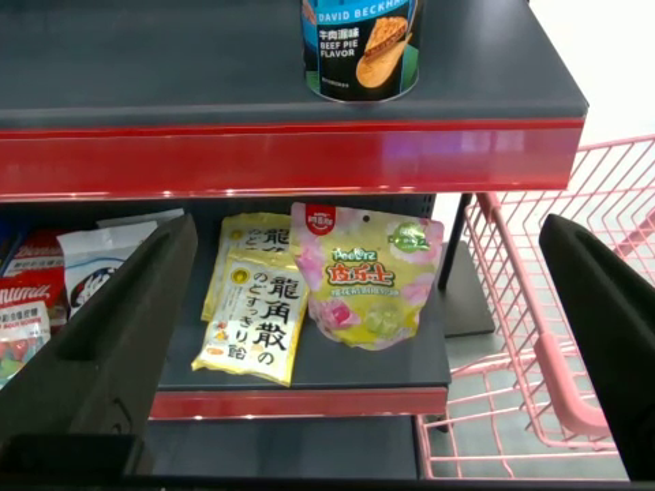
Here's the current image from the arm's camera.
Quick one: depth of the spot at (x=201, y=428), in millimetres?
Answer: 916 mm from the camera.
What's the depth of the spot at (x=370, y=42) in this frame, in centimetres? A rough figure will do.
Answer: Approximately 22 cm.
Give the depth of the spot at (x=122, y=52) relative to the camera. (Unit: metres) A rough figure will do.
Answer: Close to 0.30 m.
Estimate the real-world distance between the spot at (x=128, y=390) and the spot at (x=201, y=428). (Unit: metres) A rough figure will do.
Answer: It's about 0.93 m.
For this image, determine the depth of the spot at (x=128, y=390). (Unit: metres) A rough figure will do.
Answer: The depth is 0.08 m.
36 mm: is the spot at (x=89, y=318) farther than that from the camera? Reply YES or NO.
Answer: YES
